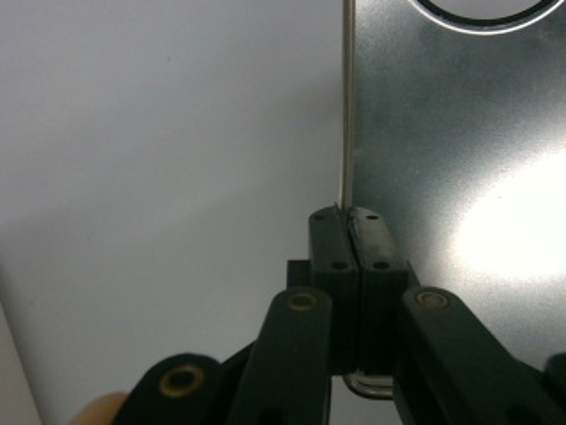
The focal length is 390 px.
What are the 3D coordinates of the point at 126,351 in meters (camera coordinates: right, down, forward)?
(-0.061, 0.055, 0.155)

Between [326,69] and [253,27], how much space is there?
42mm

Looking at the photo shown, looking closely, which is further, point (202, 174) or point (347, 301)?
point (202, 174)

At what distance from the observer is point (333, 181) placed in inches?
6.43

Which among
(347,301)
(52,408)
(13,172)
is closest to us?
(347,301)

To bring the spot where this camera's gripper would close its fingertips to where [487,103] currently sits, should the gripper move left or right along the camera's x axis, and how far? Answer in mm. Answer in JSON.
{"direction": "right", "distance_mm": 30}

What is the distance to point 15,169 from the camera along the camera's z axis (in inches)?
7.10

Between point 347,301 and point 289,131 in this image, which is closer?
point 347,301

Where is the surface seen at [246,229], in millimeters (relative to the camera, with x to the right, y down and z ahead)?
(-15, 7, 162)

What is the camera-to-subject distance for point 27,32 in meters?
0.20

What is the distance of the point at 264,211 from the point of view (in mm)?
163

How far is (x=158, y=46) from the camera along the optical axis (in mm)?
189

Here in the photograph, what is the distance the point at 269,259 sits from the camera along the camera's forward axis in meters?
0.16

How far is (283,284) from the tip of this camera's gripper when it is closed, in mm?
50

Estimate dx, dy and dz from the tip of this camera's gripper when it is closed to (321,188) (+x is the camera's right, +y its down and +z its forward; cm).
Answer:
(-0.1, -1.8, 5.1)

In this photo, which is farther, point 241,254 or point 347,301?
point 241,254

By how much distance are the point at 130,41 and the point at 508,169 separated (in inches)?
7.08

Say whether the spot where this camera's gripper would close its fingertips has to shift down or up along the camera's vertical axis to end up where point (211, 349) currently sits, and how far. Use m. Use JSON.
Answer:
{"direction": "down", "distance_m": 0.046}

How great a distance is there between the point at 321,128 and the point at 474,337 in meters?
0.13

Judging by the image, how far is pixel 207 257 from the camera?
161 mm

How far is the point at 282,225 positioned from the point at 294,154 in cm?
3.2

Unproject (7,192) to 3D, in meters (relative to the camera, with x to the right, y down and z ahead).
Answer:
(-0.121, -0.009, 0.178)

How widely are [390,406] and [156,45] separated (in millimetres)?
189

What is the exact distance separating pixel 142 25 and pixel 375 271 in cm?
18.0

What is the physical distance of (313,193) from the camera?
16.3 centimetres

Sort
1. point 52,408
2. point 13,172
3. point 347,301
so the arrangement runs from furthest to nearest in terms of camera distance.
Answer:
1. point 13,172
2. point 52,408
3. point 347,301

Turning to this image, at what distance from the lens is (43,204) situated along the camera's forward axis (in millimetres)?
175
